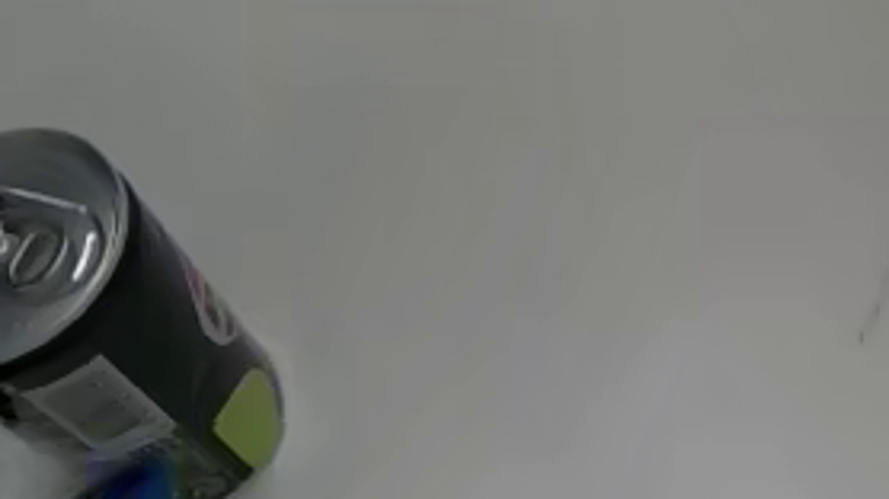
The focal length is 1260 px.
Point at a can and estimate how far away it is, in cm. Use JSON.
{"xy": [43, 289], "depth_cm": 23.7}
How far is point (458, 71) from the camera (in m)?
0.383
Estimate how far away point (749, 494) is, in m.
0.308
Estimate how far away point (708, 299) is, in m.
0.337
